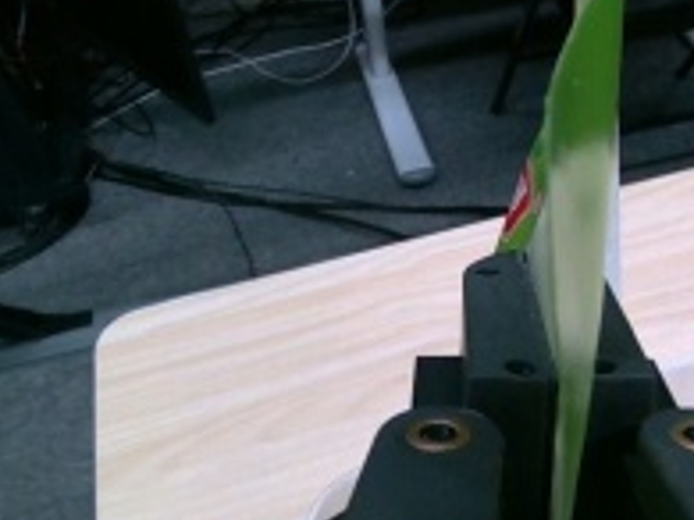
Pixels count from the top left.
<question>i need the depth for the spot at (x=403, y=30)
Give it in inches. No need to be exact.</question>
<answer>About 75 in.</answer>
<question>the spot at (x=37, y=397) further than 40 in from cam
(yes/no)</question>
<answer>Yes.</answer>
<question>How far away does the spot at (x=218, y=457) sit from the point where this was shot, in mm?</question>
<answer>About 390 mm.</answer>
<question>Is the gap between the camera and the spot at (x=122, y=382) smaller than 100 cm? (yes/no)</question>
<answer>Yes.</answer>
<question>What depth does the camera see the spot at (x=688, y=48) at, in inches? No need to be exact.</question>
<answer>About 65 in.</answer>
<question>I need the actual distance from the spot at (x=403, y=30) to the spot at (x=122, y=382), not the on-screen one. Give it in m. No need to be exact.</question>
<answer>About 1.62 m.</answer>
